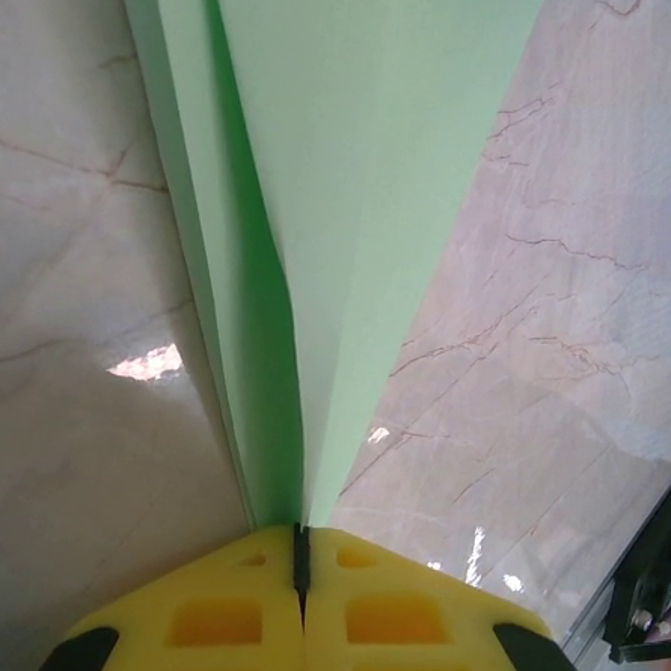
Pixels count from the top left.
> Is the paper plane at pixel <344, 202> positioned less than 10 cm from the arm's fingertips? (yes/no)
Yes.
